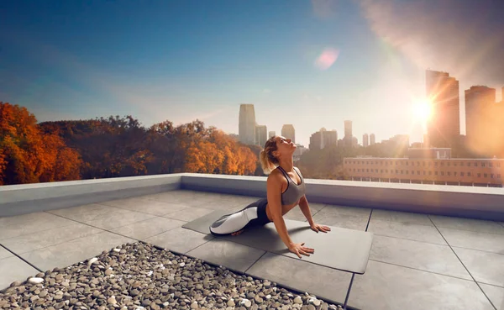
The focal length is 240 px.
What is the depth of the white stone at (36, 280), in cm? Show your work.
Opposite edges: (27, 281), (43, 279)
Physical size ≈ 14.4 cm
Size in pixels = √((43 - 27)² + (281 - 279)²) = 16 px
Depth = focal length · physical size / size in pixels = 240 · 14.4 / 16 = 216.0 cm
